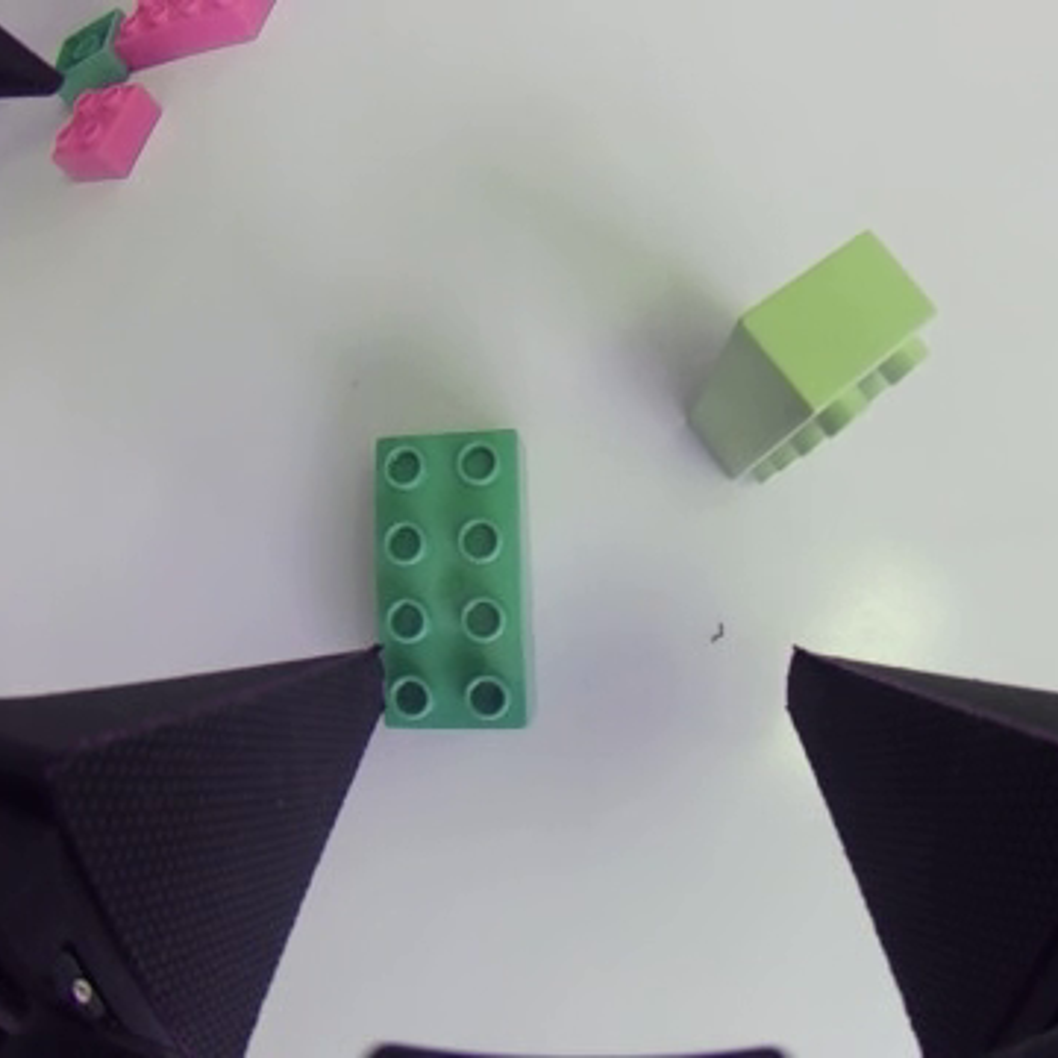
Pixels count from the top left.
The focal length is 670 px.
1. What size is the large green brick near <451, 577> along its longest edge (cm)?
6.1 cm
2. Which is closer to where the photo was taken from, the lime brick near <815, 360> or the large green brick near <451, 577>?
the lime brick
3. how far the large green brick near <451, 577> from the lime brick near <815, 360>
Report lengths in cm.
8.2 cm
